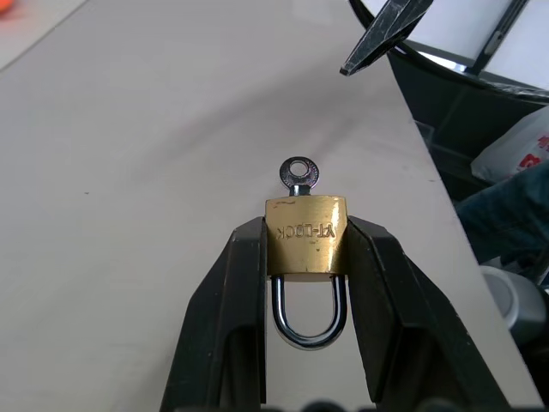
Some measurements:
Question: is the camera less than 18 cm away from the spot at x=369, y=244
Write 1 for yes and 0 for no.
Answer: 1

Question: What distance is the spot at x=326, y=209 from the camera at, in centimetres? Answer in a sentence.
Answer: In this image, the depth of the spot at x=326, y=209 is roughly 9 cm.

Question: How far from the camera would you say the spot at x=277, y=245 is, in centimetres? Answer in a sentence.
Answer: From where the picture was taken, the spot at x=277, y=245 is about 9 cm away.

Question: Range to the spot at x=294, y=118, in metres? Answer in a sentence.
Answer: The z-distance from the camera to the spot at x=294, y=118 is 0.31 m.

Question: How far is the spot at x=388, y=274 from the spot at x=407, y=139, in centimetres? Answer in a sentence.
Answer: The spot at x=388, y=274 and the spot at x=407, y=139 sit about 28 cm from each other.

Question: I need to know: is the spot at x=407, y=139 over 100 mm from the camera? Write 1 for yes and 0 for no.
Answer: 1

